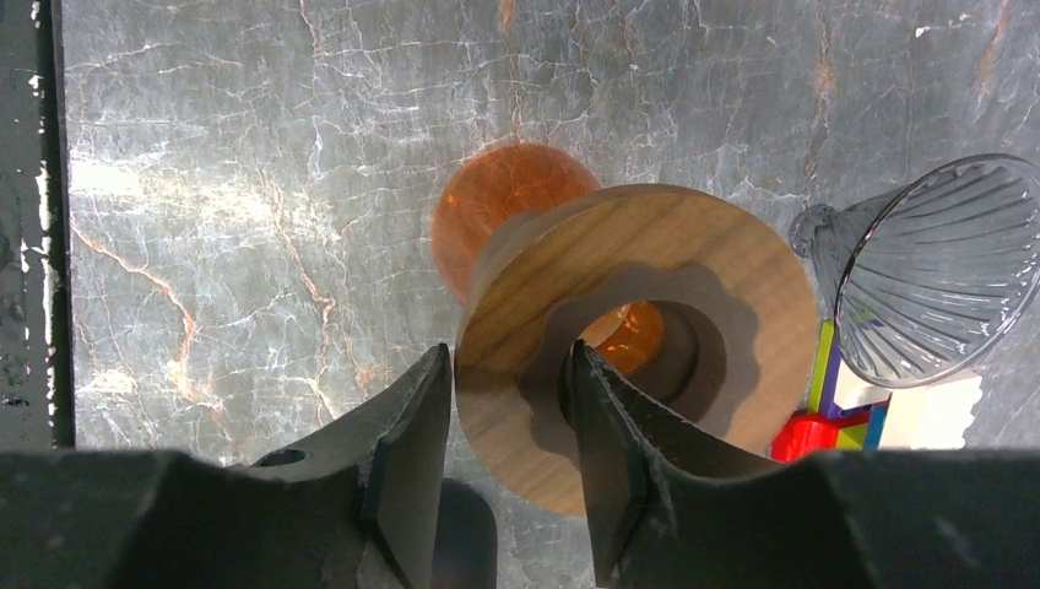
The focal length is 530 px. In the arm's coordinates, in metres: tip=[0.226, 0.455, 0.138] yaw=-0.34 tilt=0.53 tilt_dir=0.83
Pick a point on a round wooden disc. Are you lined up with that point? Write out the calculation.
Round wooden disc: pixel (640, 227)
Spot straight below the gripper: (511, 355)
Offset right in the image ≈ 0.027 m
Offset up in the image ≈ 0.039 m
Image right, in the arm's axes = (cos(yaw), sin(yaw)) = (cos(-0.34), sin(-0.34)) = (0.943, -0.333)
Image up, in the arm's axes = (-sin(yaw), cos(yaw)) = (0.333, 0.943)
Move = offset right × image right + offset up × image up = 0.027 × (0.943, -0.333) + 0.039 × (0.333, 0.943) = (0.038, 0.028) m
New position = tip + move = (0.226, 0.455) + (0.038, 0.028) = (0.264, 0.483) m
Distance to move = √(0.038² + 0.028²) = 0.047 m
Lined up (within 0.02 m)? 0.047 ≥ 0.02, so no
